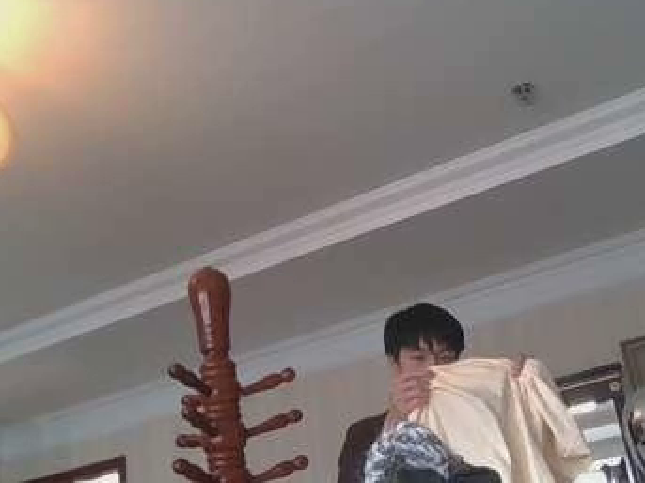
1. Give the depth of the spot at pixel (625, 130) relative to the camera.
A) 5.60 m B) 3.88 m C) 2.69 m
C) 2.69 m
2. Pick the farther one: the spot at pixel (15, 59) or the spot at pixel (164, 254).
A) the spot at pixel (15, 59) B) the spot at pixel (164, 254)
B) the spot at pixel (164, 254)
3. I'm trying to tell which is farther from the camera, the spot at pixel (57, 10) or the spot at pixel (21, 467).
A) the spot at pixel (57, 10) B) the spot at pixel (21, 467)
B) the spot at pixel (21, 467)
